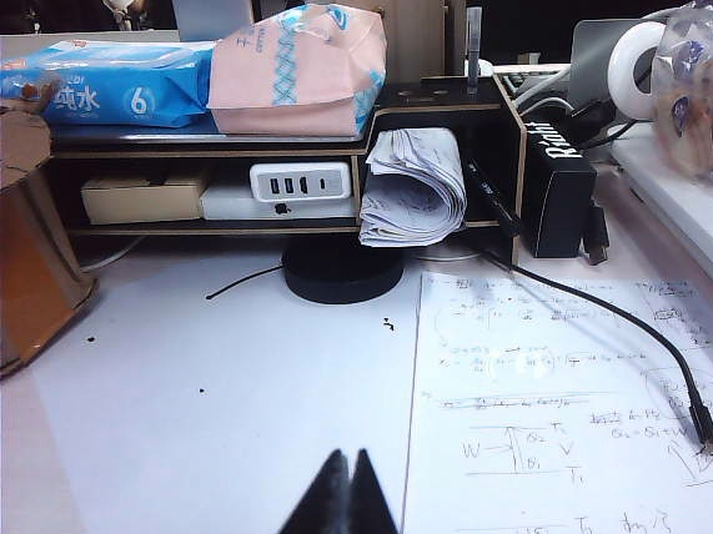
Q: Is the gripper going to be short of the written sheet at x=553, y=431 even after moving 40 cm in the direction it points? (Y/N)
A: N.
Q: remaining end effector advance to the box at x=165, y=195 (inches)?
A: The box at x=165, y=195 is 13.4 in ahead.
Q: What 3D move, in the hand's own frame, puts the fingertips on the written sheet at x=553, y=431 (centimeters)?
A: Move the gripper 8.8 cm right, 17.6 cm down and 15.3 cm forward.
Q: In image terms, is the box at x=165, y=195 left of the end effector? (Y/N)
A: Y.
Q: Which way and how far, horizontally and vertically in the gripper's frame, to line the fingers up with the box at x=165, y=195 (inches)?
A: In the end effector's frame, pointing the fingers straight at the box at x=165, y=195 calls for a shift of 7.5 in left and 5.0 in down.
